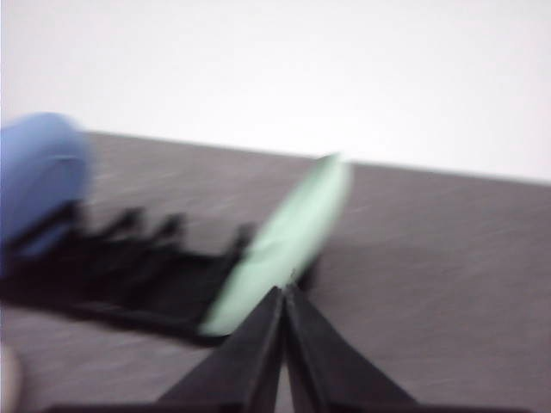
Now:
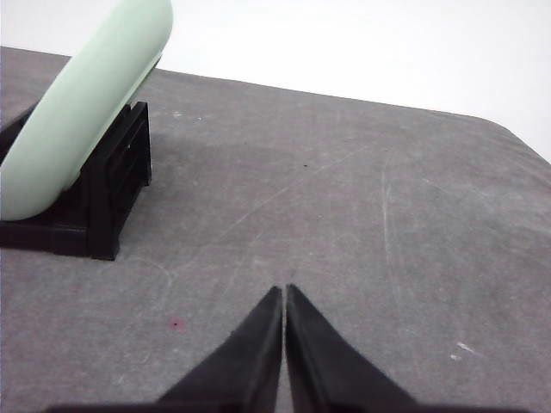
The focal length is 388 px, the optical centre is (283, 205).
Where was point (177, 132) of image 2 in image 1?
[336, 229]
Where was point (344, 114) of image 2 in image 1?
[501, 200]
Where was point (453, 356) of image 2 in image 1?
out of view
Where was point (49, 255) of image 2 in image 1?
hidden
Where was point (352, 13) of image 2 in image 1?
[509, 101]
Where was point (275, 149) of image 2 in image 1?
[427, 247]
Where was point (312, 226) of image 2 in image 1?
[469, 345]
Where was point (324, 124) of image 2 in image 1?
[478, 215]
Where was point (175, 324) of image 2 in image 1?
out of view
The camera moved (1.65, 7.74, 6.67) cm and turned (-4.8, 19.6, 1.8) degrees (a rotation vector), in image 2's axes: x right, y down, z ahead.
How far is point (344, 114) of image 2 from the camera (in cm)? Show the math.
Match in image 1: (501, 200)
Lens distortion: small
Without the rotation = (501, 200) rotated by (4.8, -19.6, -1.8) degrees = (349, 165)
Parallax in y = 165 - 114 = 51 px
Pixels from centre = 165 - 205 = -40 px
Depth = (focal length × move down - pixels from centre × move ahead) / parallax = (388 × 7.74 - (-40) × 6.67) / 51 = (3003.12 - (-266.8)) / 51 = 3269.92 / 51 = 64.1 cm
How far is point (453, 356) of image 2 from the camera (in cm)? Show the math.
Match in image 1: out of view, so can't triangulate
Estimated depth ≈ 26.0 cm
